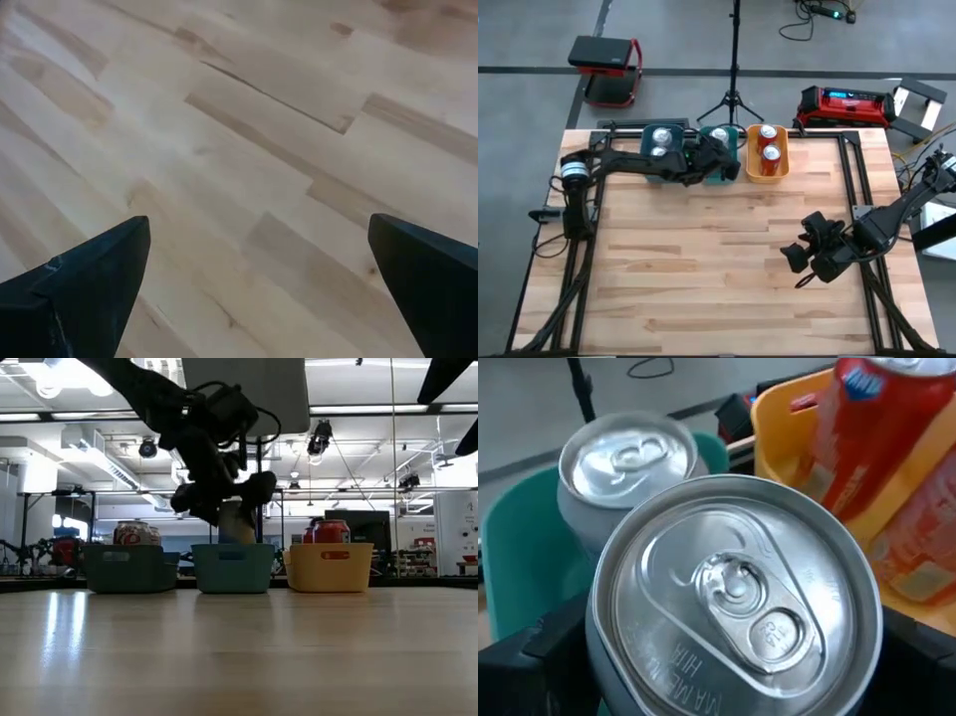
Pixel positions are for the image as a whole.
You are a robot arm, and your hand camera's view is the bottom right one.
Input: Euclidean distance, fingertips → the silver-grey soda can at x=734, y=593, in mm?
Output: About 37 mm straight-line.
